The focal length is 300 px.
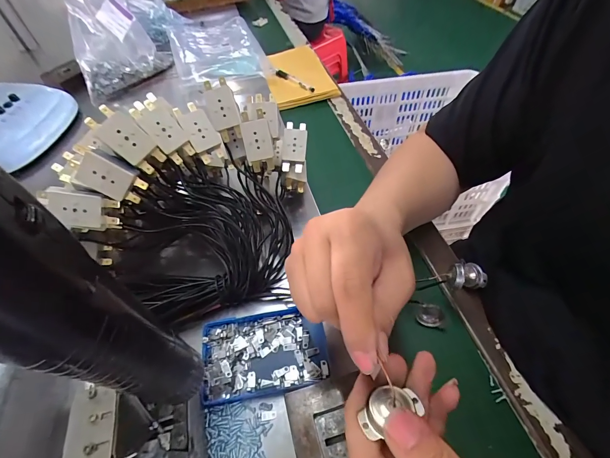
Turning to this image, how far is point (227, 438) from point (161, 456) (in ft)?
0.259

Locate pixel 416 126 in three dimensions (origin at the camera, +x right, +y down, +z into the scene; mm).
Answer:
(399, -365, 1074)

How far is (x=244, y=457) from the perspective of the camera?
0.236m

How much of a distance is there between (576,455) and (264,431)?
0.833ft

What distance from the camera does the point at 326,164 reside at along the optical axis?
2.416 feet

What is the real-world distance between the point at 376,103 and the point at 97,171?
911 millimetres

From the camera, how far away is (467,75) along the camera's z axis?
952mm

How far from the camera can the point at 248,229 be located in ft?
1.001

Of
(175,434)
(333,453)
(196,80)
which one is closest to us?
(175,434)

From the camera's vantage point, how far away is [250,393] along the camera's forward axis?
0.260m

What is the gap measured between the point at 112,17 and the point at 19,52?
38.8 centimetres

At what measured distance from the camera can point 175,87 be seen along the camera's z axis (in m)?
0.637

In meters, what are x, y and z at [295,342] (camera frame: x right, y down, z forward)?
(-0.009, 0.107, 0.285)

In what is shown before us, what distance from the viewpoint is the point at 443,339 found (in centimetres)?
30.6

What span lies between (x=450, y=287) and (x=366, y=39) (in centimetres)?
252.0

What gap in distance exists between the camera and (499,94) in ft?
0.922

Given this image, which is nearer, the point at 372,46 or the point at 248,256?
the point at 248,256

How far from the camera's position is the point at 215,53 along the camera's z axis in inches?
24.87

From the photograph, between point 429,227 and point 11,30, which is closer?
point 429,227

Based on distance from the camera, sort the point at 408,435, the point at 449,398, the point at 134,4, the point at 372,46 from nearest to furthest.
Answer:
the point at 408,435 < the point at 449,398 < the point at 134,4 < the point at 372,46

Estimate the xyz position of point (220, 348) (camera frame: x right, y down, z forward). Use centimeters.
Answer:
(-7.9, 11.2, 28.1)

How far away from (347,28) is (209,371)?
2493 mm

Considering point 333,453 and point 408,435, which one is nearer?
point 408,435
